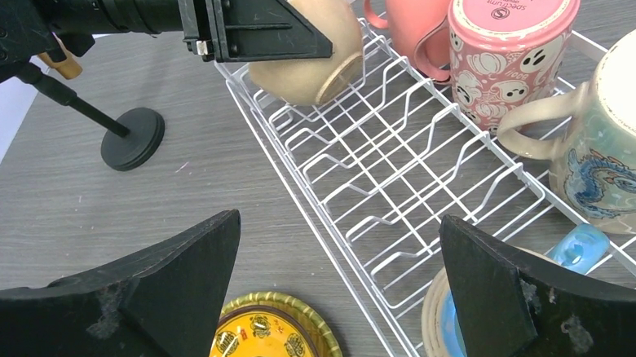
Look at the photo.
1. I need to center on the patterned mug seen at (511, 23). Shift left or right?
Right
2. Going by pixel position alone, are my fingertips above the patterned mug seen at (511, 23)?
No
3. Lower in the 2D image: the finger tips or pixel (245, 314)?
Pixel (245, 314)
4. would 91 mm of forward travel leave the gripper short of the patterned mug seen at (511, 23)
Yes
